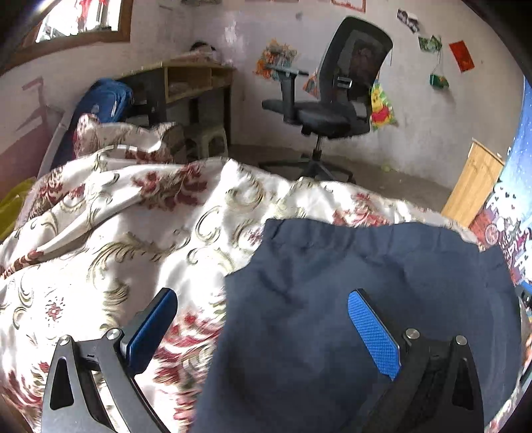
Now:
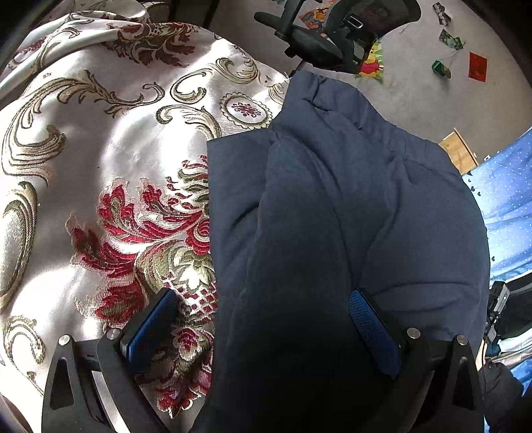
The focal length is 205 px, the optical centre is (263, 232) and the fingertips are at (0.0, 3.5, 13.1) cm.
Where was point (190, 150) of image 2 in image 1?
[214, 284]
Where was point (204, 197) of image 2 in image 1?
[225, 317]
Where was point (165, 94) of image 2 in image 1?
[191, 237]
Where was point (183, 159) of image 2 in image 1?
[210, 292]
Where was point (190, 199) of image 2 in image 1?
[216, 319]
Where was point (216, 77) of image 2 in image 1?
[226, 213]
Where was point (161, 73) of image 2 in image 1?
[185, 216]
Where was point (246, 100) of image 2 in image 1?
[256, 225]
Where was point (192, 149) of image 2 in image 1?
[215, 283]
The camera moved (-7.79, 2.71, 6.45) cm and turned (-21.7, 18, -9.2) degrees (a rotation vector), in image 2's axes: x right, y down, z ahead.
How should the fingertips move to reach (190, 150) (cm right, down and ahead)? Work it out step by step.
Match in image 1: (214, 284)
Lens distortion: large, but it mostly cancels out here
Without the rotation = (214, 284) rotated by (21.7, -18, 9.2) degrees = (136, 191)
Disparity in x = 136 − 190 = -54 px
Pixels from centre = 136 − 263 = -127 px
Depth = (focal length × move right − pixels from centre × move ahead) ÷ disparity = (205 × (-7.79) − (-127) × 6.45) ÷ (-54) = (-1596.95 − (-819.15)) ÷ (-54) = -777.8 ÷ (-54) = 14.4 cm
Right of the camera ≈ -5.7 cm
Down from the camera ≈ -6.4 cm
Offset = (right, down, depth) − fingertips = (-5.7, -6.4, 14.4) − (0.0, 3.5, 13.1) = (-5.7, -9.9, 1.3) cm
Would the fingertips close on that exact spot? no
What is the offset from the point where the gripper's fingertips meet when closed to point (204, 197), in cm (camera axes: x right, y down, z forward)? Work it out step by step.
Match in image 1: (225, 317)
Lens distortion: small
Without the rotation = (225, 317) rotated by (21.7, -18, 9.2) degrees = (149, 227)
Disparity in x = 149 − 204 = -55 px
Pixels from centre = 149 − 263 = -114 px
Depth = (focal length × move right − pixels from centre × move ahead) ÷ disparity = (205 × (-7.79) − (-114) × 6.45) ÷ (-55) = (-1596.95 − (-735.3)) ÷ (-55) = -861.65 ÷ (-55) = 15.7 cm
Right of the camera = (x − centre x) × depth ÷ focal length = (204 − 263) × 15.7 ÷ 205 = -4.5 cm
Down from the camera = (y − centre y) × depth ÷ focal length = (197 − 232) × 15.7 ÷ 205 = -2.7 cm
Offset = (right, down, depth) − fingertips = (-4.5, -2.7, 15.7) − (0.0, 3.5, 13.1) = (-4.5, -6.2, 2.6) cm
Would the fingertips close on that exact spot? no
